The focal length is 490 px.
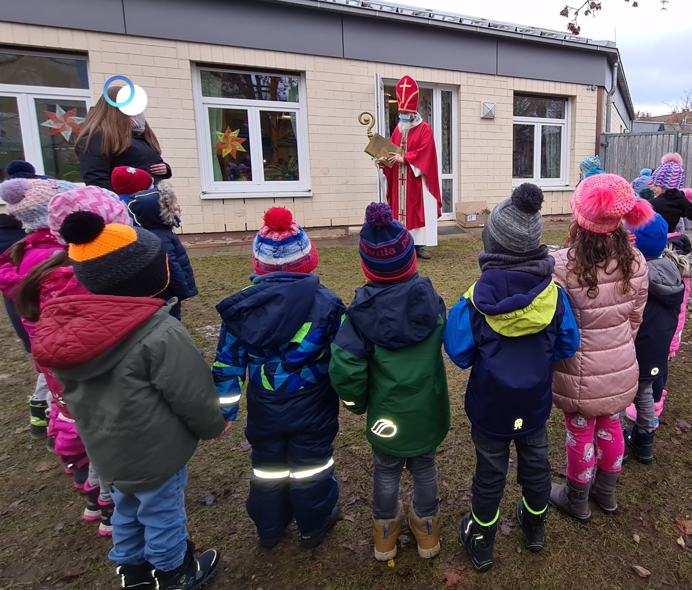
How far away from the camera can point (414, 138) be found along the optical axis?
25.2ft

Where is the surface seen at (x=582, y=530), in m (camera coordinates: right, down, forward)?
(1.18, 1.18, 2.39)

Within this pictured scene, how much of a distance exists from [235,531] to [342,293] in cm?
391

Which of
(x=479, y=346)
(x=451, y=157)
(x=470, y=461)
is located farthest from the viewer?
(x=451, y=157)

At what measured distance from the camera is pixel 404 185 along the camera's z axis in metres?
7.91

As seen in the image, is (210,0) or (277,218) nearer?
(277,218)

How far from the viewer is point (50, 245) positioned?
270cm

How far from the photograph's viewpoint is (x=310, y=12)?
916cm

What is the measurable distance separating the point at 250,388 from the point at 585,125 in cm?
1292

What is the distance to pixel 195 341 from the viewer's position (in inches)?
190

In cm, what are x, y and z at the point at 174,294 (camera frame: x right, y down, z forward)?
(-120, 0, 348)

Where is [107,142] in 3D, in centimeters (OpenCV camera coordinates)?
(-170, -109, 357)

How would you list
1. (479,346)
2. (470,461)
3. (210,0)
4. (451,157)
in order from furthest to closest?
1. (451,157)
2. (210,0)
3. (470,461)
4. (479,346)

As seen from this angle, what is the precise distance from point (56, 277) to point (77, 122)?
24.3ft

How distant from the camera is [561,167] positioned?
41.3 feet

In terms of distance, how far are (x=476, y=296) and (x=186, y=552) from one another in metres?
1.66

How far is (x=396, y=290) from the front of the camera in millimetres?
2045

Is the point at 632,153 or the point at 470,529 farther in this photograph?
the point at 632,153

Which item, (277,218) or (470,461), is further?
(470,461)

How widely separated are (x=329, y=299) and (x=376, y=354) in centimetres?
34

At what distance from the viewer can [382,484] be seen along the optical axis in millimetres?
2213

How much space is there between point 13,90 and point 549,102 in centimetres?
1127

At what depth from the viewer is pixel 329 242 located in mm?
9611
